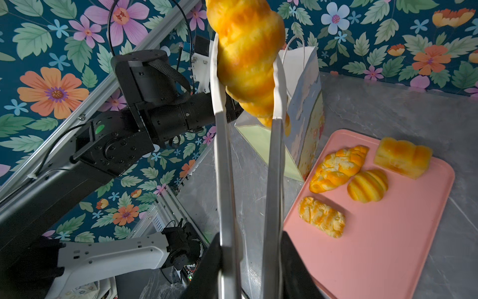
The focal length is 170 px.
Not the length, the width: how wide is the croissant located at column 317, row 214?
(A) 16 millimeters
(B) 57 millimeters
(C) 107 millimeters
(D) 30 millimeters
(B) 57 millimeters
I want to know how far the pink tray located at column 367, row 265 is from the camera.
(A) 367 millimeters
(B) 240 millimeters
(A) 367 millimeters
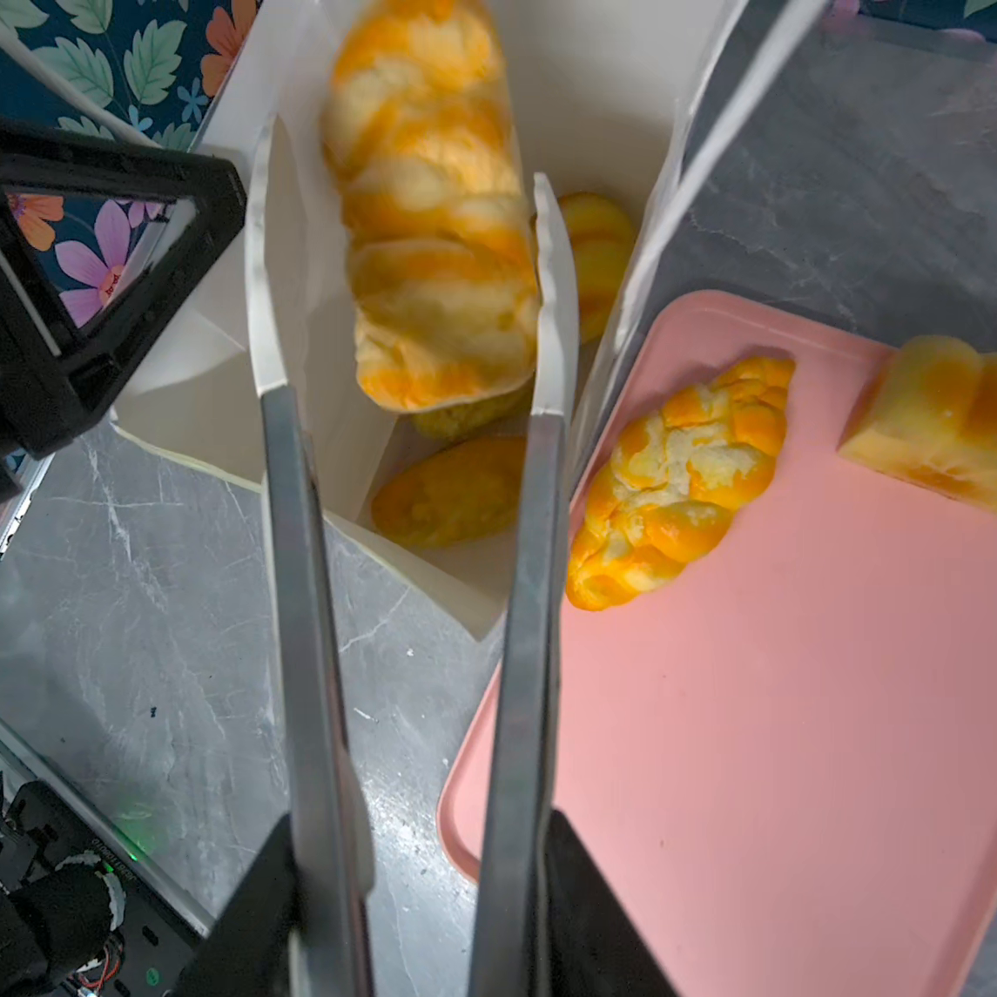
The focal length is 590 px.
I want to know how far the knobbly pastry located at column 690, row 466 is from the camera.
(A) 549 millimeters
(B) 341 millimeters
(B) 341 millimeters
